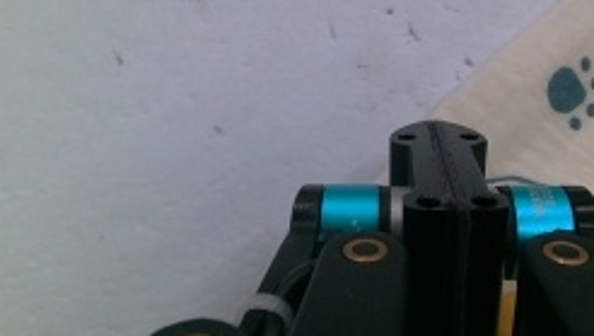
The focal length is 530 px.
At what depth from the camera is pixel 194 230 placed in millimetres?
114

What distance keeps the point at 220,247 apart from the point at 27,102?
58 millimetres

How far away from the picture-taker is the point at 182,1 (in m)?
0.141

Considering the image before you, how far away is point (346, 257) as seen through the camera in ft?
0.230

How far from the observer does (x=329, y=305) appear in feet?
0.203

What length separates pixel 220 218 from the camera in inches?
4.51

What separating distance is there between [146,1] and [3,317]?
0.262 feet

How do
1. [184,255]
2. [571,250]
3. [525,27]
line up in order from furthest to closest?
1. [525,27]
2. [184,255]
3. [571,250]

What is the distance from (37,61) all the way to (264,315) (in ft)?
0.320

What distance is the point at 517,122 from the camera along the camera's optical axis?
0.121 m

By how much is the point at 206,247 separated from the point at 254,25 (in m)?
0.059

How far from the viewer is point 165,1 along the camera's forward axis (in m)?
0.141

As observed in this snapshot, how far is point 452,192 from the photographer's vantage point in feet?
0.254

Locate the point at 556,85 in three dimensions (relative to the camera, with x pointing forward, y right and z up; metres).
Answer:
(0.125, 0.066, 0.021)

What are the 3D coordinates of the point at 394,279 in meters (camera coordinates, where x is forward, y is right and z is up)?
(0.065, 0.012, -0.014)

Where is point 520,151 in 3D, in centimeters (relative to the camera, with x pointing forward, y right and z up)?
(11.7, 5.3, 0.4)

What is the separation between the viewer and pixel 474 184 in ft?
0.255

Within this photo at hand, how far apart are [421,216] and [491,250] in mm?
12

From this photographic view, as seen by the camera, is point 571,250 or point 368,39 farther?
point 368,39

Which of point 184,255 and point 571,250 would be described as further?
point 184,255

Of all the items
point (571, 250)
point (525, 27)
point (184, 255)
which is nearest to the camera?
point (571, 250)

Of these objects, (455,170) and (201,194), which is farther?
(201,194)
